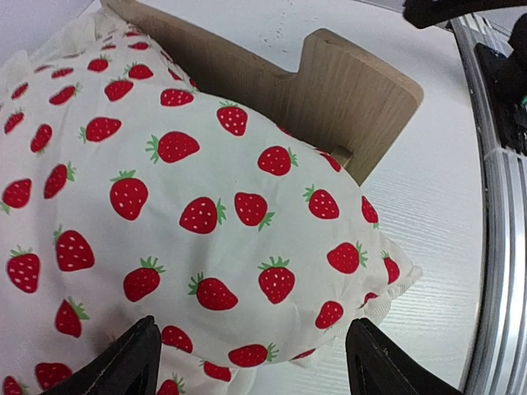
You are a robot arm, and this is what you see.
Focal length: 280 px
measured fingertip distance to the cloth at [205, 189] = 6.3 centimetres
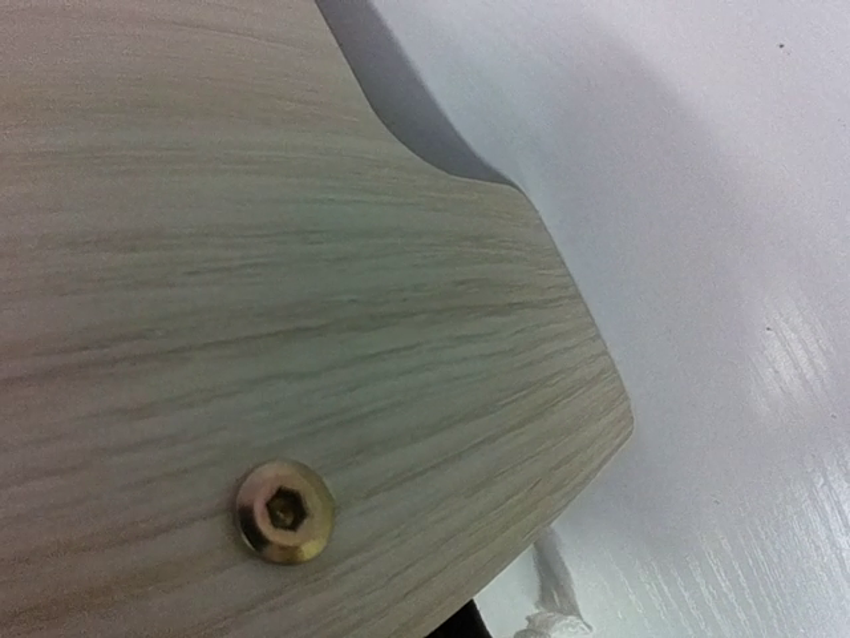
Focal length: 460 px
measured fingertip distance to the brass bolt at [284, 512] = 5.3 centimetres
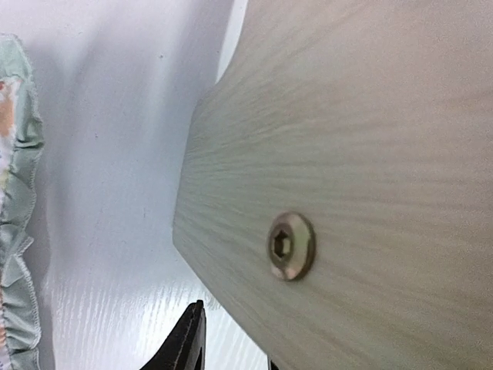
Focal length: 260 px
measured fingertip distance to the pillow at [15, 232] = 9.5 centimetres
